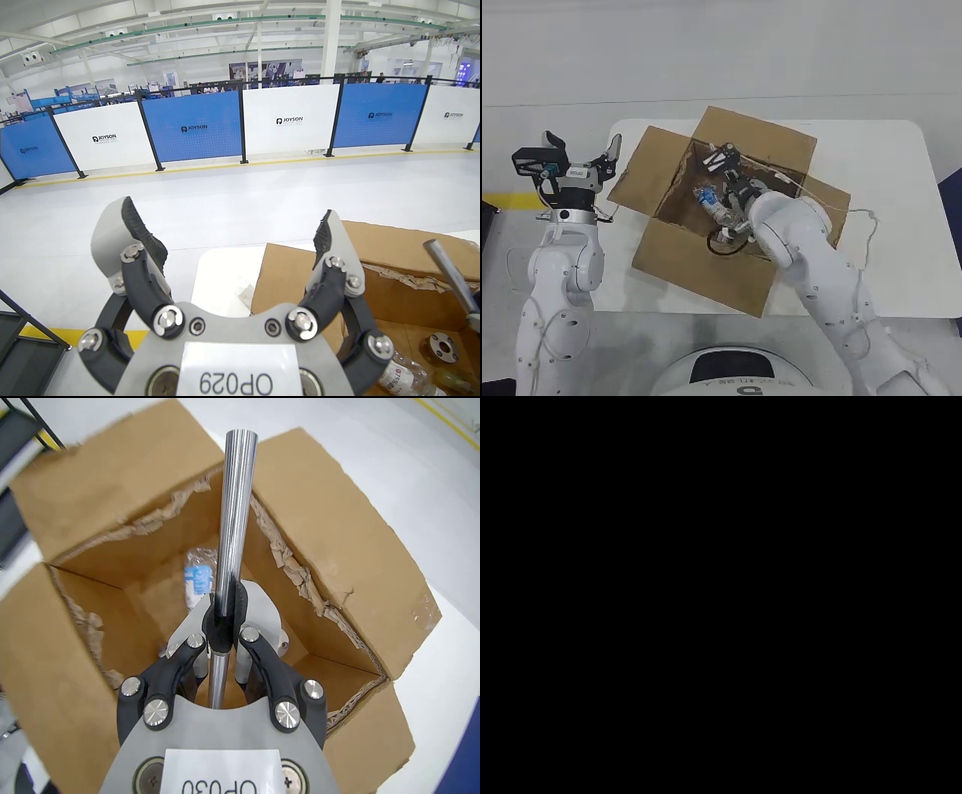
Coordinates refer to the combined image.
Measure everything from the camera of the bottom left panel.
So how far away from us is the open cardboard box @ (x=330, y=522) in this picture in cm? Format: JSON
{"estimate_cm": 19.8}
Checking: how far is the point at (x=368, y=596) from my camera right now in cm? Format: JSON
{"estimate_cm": 18.9}
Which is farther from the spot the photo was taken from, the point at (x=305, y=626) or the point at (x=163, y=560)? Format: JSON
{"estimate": "point at (x=163, y=560)"}
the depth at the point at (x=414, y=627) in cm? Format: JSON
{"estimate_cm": 18.8}
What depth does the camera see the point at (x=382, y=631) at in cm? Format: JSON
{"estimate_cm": 18.3}
